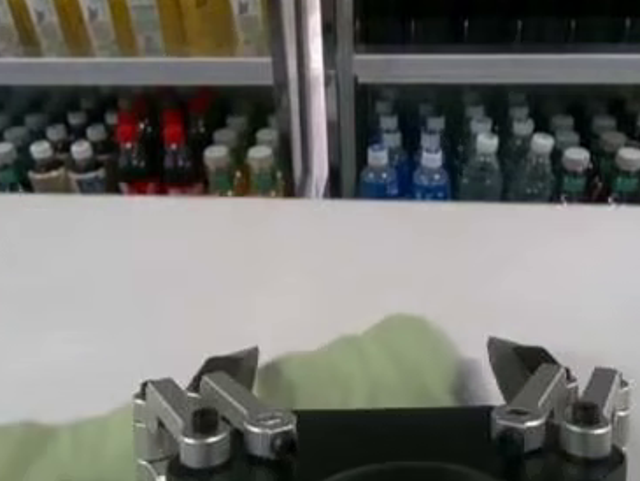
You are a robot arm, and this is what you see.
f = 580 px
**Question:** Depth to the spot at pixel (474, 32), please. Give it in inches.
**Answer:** It's 31.2in away.

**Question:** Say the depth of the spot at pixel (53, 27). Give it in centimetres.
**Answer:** About 85.4cm from the camera.

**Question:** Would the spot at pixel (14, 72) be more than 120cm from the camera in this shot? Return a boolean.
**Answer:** False

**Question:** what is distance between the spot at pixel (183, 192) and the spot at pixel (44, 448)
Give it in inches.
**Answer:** approx 30.0in

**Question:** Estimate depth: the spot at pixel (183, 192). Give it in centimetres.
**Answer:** I'd estimate 94.8cm.

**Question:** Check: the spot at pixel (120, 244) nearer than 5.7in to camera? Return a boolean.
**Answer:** False

